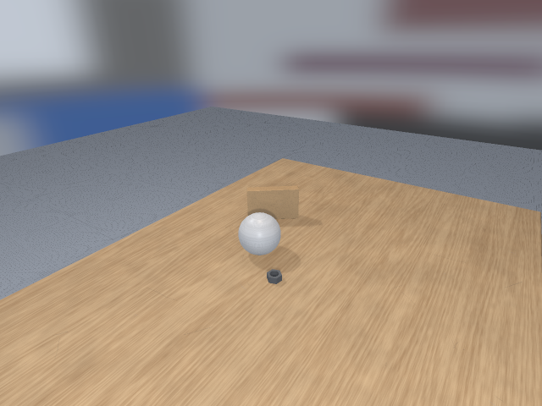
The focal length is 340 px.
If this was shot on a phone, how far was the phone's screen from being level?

64°.

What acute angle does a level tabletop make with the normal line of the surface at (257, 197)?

0°.

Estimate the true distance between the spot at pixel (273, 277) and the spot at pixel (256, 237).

6.5 cm.

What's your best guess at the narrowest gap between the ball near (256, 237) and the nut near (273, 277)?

3.4 cm.

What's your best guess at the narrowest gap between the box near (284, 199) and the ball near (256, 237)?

7.2 cm.

